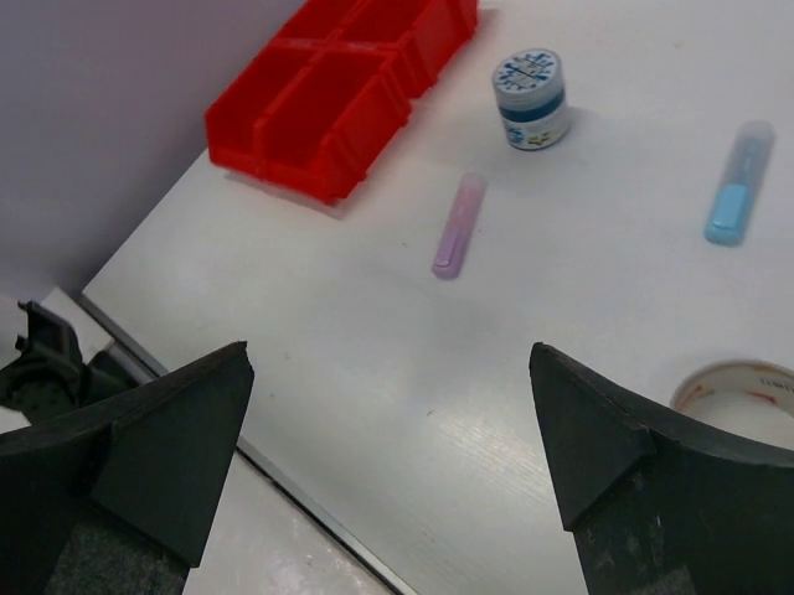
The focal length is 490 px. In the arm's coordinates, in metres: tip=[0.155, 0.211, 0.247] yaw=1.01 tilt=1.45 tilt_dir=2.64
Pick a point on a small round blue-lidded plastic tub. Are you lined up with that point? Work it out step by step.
Small round blue-lidded plastic tub: at (527, 81)
Where the gripper would land if it went straight down: (538, 492)
Error right in the picture: about 0.049 m, after correcting for the viewing angle (in raw pixels, the point is left of the landing spot)
Error up in the picture: about 0.334 m
Picture right, in the arm's axes = (cos(yaw), sin(yaw)) = (cos(1.01), sin(1.01)) = (0.532, 0.847)
Picture up, in the arm's axes = (-sin(yaw), cos(yaw)) = (-0.847, 0.532)
Move = error right * picture right + error up * picture up = 0.049 * (0.532, 0.847) + 0.334 * (-0.847, 0.532) = (-0.257, 0.219) m
Goal = tip + move = (0.155, 0.211) + (-0.257, 0.219) = (-0.102, 0.430) m
Distance to move = sqrt((-0.257)^2 + 0.219^2) = 0.338 m
Lined up (within 0.02 m)? 0.338 >= 0.02, so no
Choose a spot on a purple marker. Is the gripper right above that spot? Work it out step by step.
Purple marker: at (448, 263)
Where the gripper would land if it went straight down: (538, 492)
Error right in the picture: about -0.052 m
Error up in the picture: about 0.195 m
Picture right, in the arm's axes = (cos(yaw), sin(yaw)) = (cos(1.01), sin(1.01)) = (0.532, 0.847)
Picture up, in the arm's axes = (-sin(yaw), cos(yaw)) = (-0.847, 0.532)
Move = error right * picture right + error up * picture up = -0.052 * (0.532, 0.847) + 0.195 * (-0.847, 0.532) = (-0.193, 0.060) m
Goal = tip + move = (0.155, 0.211) + (-0.193, 0.060) = (-0.038, 0.271) m
Distance to move = sqrt((-0.193)^2 + 0.060^2) = 0.202 m
Lined up (within 0.02 m)? 0.202 >= 0.02, so no
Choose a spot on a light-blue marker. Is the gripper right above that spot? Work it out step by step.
Light-blue marker: at (732, 210)
Where the gripper would land if it went straight down: (538, 492)
Error right in the picture: about 0.172 m
Error up in the picture: about 0.185 m
Picture right, in the arm's axes = (cos(yaw), sin(yaw)) = (cos(1.01), sin(1.01)) = (0.532, 0.847)
Picture up, in the arm's axes = (-sin(yaw), cos(yaw)) = (-0.847, 0.532)
Move = error right * picture right + error up * picture up = 0.172 * (0.532, 0.847) + 0.185 * (-0.847, 0.532) = (-0.065, 0.244) m
Goal = tip + move = (0.155, 0.211) + (-0.065, 0.244) = (0.090, 0.455) m
Distance to move = sqrt((-0.065)^2 + 0.244^2) = 0.253 m
Lined up (within 0.02 m)? 0.253 >= 0.02, so no
